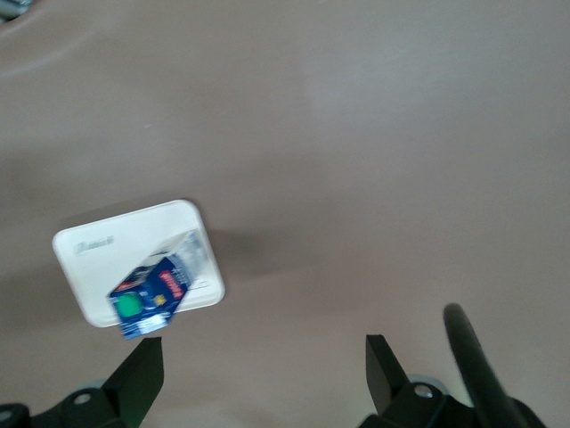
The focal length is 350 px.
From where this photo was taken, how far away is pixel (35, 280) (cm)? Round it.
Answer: 72 cm
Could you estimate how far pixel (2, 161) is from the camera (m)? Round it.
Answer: 0.65 m
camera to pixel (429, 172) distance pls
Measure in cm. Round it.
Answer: 59 cm
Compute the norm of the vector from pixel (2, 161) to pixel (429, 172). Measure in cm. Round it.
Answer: 79 cm
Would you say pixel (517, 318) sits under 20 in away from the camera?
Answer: No
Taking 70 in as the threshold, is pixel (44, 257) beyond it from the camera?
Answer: No
